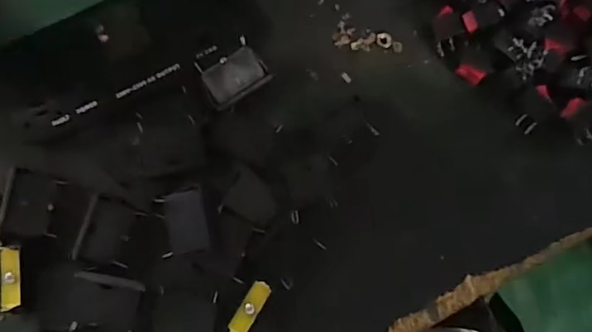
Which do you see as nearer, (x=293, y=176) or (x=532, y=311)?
(x=293, y=176)

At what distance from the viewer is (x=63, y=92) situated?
28.5 centimetres

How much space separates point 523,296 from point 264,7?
3.004ft

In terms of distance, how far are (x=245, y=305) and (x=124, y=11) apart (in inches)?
7.05

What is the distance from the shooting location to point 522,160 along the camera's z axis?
0.985ft

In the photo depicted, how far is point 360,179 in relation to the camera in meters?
0.289

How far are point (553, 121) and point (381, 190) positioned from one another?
105 millimetres

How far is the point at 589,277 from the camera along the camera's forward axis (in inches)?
38.82

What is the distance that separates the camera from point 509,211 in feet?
0.982

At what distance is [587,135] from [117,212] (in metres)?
0.262

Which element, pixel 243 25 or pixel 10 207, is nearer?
pixel 10 207

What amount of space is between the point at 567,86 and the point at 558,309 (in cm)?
85.6

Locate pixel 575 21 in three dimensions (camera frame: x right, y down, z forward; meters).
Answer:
(0.157, -0.082, 0.299)

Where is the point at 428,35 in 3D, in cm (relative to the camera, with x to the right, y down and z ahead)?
(7.6, -7.5, 30.5)

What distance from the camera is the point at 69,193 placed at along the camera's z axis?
11.02 inches

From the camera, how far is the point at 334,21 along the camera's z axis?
0.310 metres

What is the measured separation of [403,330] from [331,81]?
0.471ft

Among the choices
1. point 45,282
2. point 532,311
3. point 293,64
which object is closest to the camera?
point 45,282

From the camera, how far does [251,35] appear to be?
0.304 meters

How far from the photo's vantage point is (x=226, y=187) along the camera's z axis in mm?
270

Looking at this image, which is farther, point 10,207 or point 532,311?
point 532,311

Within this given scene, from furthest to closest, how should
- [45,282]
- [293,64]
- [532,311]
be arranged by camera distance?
[532,311]
[293,64]
[45,282]

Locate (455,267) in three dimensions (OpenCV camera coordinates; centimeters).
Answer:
(8.8, 5.6, 29.2)
